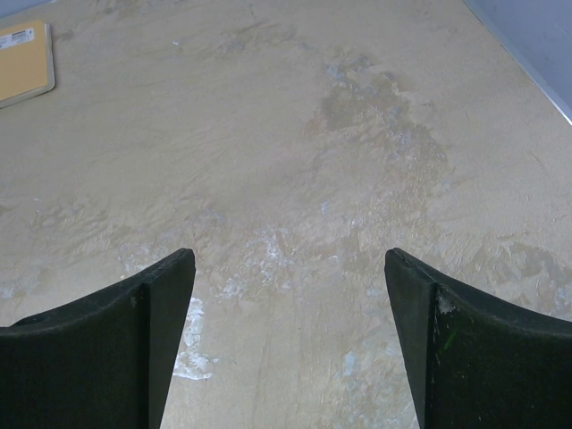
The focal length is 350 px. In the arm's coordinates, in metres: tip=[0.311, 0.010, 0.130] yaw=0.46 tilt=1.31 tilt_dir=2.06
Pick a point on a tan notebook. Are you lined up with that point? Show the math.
Tan notebook: pixel (27, 60)
Going straight down, the gripper lands at: (311, 305)
Gap right in the image ≈ -0.293 m
Gap up in the image ≈ 0.259 m
Image right, in the arm's axes = (cos(yaw), sin(yaw)) = (cos(0.46), sin(0.46)) = (0.896, 0.444)
Image up, in the arm's axes = (-sin(yaw), cos(yaw)) = (-0.444, 0.896)
Move = gap right · image right + gap up · image up = -0.293 · (0.896, 0.444) + 0.259 · (-0.444, 0.896) = (-0.378, 0.102) m
Goal = tip + move = (0.311, 0.010) + (-0.378, 0.102) = (-0.067, 0.112) m
Length of the move = √((-0.378)² + 0.102²) = 0.392 m
Lined up (within 0.02 m)? 0.392 ≥ 0.02, so no
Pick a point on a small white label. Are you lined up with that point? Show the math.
Small white label: pixel (22, 36)
Going straight down, the gripper lands at: (311, 305)
Gap right in the image ≈ -0.308 m
Gap up in the image ≈ 0.294 m
Image right, in the arm's axes = (cos(yaw), sin(yaw)) = (cos(0.46), sin(0.46)) = (0.896, 0.444)
Image up, in the arm's axes = (-sin(yaw), cos(yaw)) = (-0.444, 0.896)
Move = gap right · image right + gap up · image up = -0.308 · (0.896, 0.444) + 0.294 · (-0.444, 0.896) = (-0.407, 0.127) m
Goal = tip + move = (0.311, 0.010) + (-0.407, 0.127) = (-0.096, 0.137) m
Length of the move = √((-0.407)² + 0.127²) = 0.426 m
Lined up (within 0.02 m)? 0.426 ≥ 0.02, so no
